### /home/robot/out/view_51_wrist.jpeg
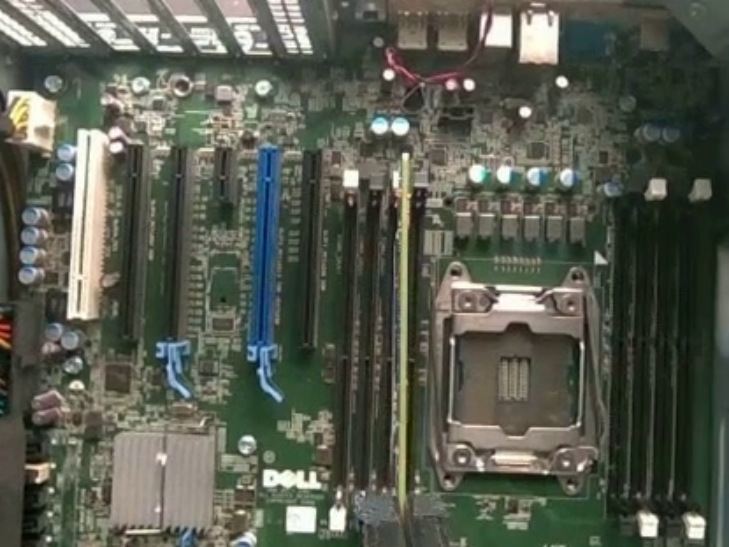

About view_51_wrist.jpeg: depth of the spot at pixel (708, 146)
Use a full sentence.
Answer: The spot at pixel (708, 146) lies at roughly 0.320 metres from the camera.
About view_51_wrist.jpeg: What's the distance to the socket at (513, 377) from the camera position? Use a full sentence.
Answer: Relative to the camera, the socket at (513, 377) sits at a depth of 0.318 metres.
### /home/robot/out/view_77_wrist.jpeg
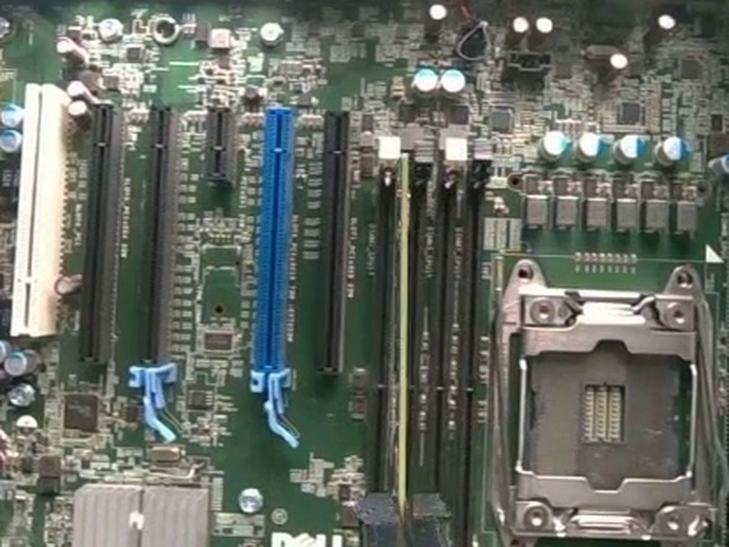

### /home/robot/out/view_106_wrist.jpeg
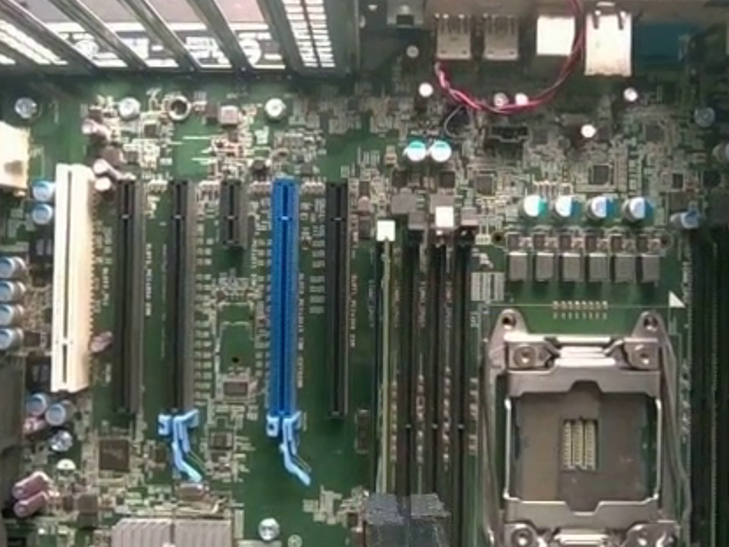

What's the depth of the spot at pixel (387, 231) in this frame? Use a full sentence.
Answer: Relative to the camera, the spot at pixel (387, 231) sits at a depth of 0.256 metres.
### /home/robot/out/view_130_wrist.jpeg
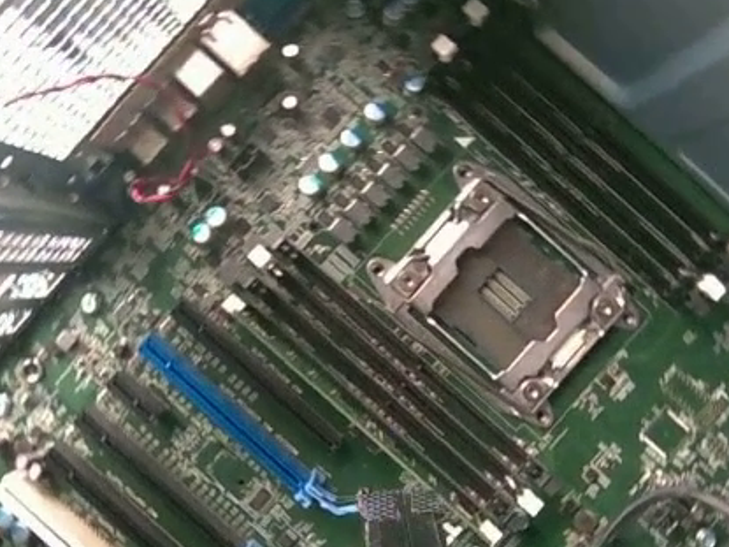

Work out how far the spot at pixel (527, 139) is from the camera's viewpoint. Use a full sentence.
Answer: From the lens, the spot at pixel (527, 139) is about 0.296 metres away.
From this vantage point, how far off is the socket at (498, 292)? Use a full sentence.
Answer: Relative to the camera, the socket at (498, 292) sits at a depth of 0.297 metres.
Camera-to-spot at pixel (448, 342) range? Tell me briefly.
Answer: The depth of the spot at pixel (448, 342) is 0.296 metres.
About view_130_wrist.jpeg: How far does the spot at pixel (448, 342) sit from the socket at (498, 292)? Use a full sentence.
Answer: A straight line from the socket at (498, 292) to the spot at pixel (448, 342) would be 0.030 metres long.
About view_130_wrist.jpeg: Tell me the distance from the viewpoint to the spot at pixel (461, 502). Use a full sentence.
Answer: Along the camera's viewing axis, the spot at pixel (461, 502) is 0.294 metres out.
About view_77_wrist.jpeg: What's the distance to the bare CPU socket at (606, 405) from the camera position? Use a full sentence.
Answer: The depth of the bare CPU socket at (606, 405) is 0.243 metres.
